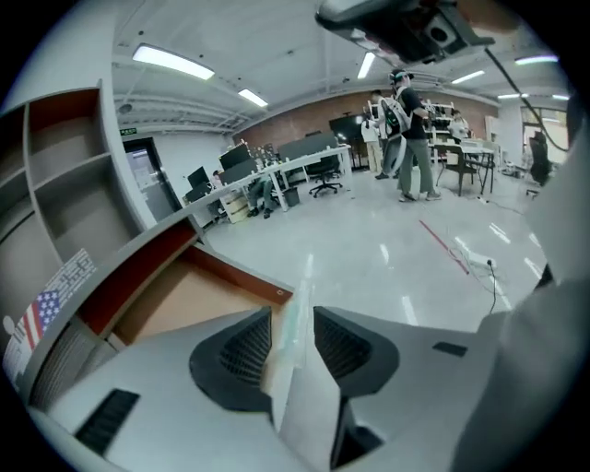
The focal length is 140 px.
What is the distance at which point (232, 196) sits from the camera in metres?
2.738

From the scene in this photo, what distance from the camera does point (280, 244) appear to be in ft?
5.530

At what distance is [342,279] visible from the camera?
1.017 m

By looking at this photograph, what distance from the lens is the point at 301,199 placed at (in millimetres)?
3009

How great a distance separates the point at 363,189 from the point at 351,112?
119.78 inches

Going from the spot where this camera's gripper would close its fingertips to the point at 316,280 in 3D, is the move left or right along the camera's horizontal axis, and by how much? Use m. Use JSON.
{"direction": "right", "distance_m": 0.166}

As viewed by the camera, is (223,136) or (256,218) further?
(223,136)

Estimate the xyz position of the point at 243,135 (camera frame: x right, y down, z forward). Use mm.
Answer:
(-1924, -3841, 4369)

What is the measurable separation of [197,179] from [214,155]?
2058 millimetres

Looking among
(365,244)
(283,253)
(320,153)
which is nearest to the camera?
(365,244)

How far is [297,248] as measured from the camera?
5.015 ft

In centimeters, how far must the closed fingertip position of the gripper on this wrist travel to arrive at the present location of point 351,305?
89.0

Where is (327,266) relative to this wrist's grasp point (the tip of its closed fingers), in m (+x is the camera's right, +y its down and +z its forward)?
(0.275, 0.207, 1.063)

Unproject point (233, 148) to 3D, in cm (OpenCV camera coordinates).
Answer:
(-106.8, -153.8, 207.0)

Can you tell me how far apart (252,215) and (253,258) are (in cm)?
167.0

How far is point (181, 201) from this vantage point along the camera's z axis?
2866mm

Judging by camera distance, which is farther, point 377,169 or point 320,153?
point 377,169

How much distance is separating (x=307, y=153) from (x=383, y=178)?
2.150 m

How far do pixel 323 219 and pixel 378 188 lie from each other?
4.799 ft

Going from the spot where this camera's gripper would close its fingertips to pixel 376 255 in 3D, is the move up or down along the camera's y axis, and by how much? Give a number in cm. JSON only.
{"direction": "down", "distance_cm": 11.1}

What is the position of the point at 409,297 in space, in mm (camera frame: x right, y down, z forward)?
(747, 394, 711)

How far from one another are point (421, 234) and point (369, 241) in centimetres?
55.8

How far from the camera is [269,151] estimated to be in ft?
7.199

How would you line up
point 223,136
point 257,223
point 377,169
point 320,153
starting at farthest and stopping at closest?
point 223,136 → point 377,169 → point 257,223 → point 320,153

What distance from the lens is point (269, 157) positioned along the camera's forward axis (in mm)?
2227

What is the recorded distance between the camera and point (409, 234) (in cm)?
116.1
